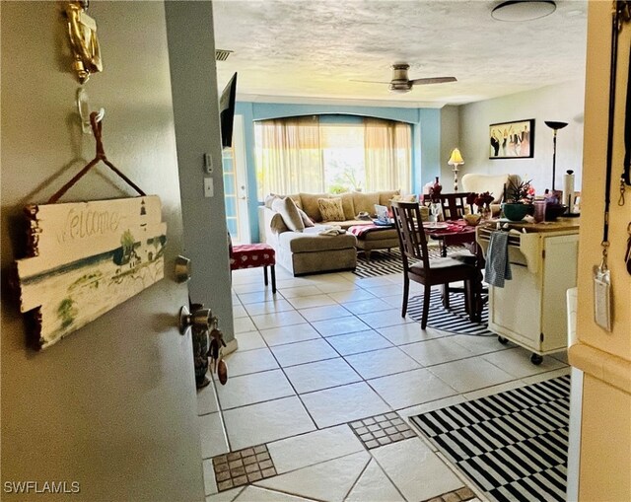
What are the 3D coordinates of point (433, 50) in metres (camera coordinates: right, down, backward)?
(1.24, -2.10, -4.60)

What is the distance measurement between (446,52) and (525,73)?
190 cm

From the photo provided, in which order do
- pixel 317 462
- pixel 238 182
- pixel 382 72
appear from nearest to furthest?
1. pixel 317 462
2. pixel 382 72
3. pixel 238 182

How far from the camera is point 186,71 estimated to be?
2684 millimetres

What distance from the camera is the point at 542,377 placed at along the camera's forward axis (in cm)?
258

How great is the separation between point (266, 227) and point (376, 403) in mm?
4429

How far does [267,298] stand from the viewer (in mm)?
4406

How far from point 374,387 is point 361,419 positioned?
1.16 feet

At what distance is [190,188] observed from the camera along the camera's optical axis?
277 centimetres

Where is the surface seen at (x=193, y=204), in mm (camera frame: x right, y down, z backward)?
(-776, -295, -2791)

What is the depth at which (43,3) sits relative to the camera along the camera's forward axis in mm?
527

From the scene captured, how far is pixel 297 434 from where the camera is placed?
209 cm

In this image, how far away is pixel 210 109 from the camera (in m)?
2.79

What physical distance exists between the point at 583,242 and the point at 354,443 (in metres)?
1.50

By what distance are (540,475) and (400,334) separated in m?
1.60

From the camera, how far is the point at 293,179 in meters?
7.85

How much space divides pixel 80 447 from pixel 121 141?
471mm

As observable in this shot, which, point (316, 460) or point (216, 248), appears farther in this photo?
point (216, 248)

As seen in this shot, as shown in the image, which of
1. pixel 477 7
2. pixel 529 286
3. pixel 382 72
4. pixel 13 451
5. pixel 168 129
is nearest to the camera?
pixel 13 451

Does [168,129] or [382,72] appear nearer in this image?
[168,129]

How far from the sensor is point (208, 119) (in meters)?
2.80

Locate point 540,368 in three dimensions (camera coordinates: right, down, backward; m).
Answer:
(1.39, 0.72, -2.69)
